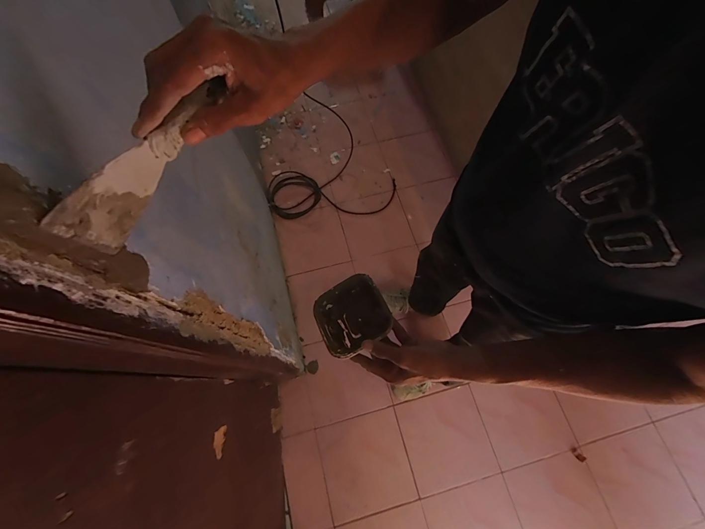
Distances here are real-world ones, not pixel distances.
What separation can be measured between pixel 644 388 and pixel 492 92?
1.54 meters

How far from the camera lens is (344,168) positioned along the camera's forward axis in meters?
1.55

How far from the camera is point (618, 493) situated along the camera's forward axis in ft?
3.41

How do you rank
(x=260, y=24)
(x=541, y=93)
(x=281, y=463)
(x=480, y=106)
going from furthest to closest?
(x=260, y=24)
(x=480, y=106)
(x=281, y=463)
(x=541, y=93)

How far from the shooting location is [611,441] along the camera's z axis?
3.592ft

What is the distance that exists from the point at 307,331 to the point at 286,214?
0.56 meters

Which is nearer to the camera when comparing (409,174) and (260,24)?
(409,174)

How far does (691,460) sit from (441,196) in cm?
130.0

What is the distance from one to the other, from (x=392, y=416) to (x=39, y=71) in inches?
48.99

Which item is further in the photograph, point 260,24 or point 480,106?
point 260,24

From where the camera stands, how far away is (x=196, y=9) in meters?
1.00

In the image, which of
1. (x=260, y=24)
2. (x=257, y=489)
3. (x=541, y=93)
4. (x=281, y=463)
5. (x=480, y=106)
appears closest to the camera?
(x=541, y=93)

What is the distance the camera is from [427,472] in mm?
1110

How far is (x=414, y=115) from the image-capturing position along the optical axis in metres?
1.57

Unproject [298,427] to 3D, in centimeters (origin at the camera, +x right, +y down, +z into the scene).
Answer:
(-19.9, 59.5, 114.7)

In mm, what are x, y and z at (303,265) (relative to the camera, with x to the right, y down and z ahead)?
(-215, 5, 1366)

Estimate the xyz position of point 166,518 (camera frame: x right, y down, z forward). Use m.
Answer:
(-0.253, 0.346, 0.428)

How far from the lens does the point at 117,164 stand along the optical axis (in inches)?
9.57

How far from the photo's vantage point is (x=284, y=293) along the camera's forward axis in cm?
129.3

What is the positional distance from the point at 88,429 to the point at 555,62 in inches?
21.09

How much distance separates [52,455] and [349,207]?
4.234 ft

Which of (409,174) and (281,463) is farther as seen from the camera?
(409,174)

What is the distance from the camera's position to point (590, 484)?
104.4cm
